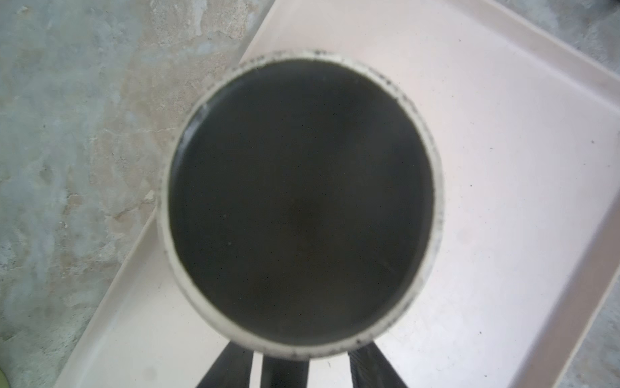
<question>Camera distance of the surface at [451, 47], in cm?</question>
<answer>16.7 cm</answer>
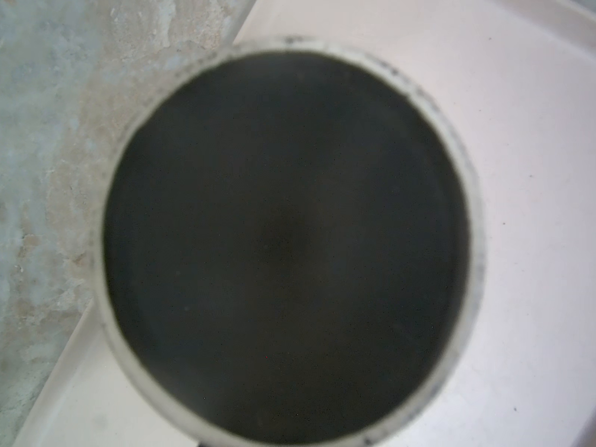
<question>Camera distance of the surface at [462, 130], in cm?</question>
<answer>15.2 cm</answer>
